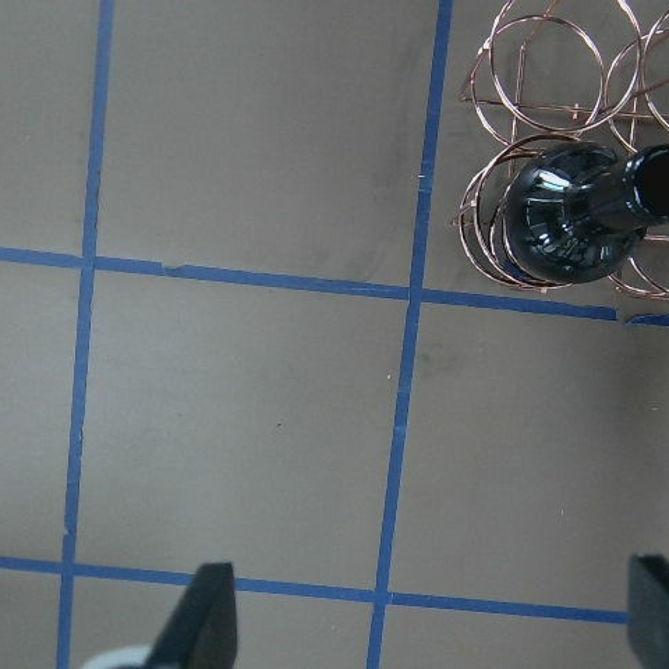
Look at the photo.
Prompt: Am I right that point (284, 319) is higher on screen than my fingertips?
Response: yes

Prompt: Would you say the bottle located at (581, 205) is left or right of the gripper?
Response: right

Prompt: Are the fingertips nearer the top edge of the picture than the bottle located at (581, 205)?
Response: no

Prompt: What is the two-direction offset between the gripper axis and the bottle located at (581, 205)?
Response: right: 7.7 centimeters; up: 10.4 centimeters

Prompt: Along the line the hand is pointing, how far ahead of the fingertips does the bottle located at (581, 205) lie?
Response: 13.3 centimeters

